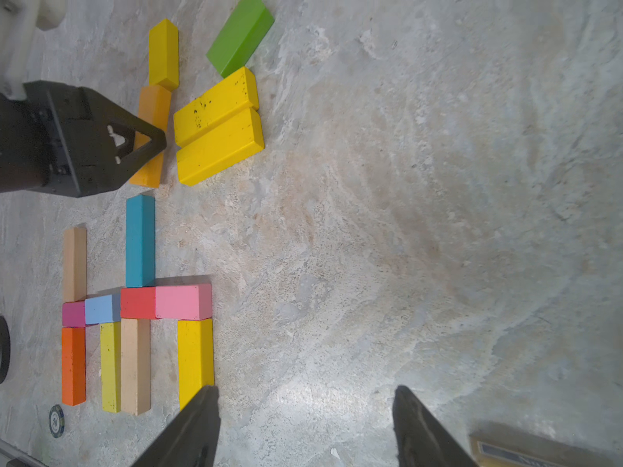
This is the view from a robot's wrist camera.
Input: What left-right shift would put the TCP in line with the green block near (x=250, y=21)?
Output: Left by 4.5 cm.
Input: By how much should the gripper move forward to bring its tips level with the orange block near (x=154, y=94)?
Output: 23.8 cm.
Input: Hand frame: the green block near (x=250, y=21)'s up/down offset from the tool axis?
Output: Up by 14.5 cm.
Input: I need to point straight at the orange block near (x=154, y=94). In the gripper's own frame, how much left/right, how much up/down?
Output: Left by 15.2 cm; up by 9.8 cm.
